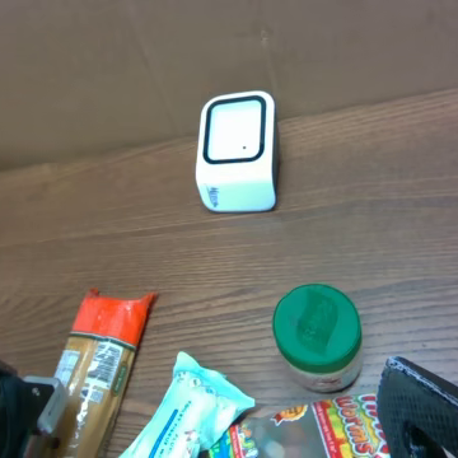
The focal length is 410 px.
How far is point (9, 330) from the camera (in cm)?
53.0
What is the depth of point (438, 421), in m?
0.073
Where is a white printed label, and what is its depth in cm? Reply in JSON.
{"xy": [70, 356], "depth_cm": 43.5}
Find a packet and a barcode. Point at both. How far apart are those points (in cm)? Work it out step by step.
Packet: pixel (202, 402), depth ≈ 35.1 cm
Barcode: pixel (104, 364), depth ≈ 42.0 cm
Difference across the image ≈ 9.6 cm
Depth difference = 42.0 − 35.1 = 6.9 cm
Straight-line distance = √(difference across the image² + depth difference²) = √(9.6² + 6.9²) = 11.8 cm
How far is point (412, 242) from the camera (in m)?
0.409
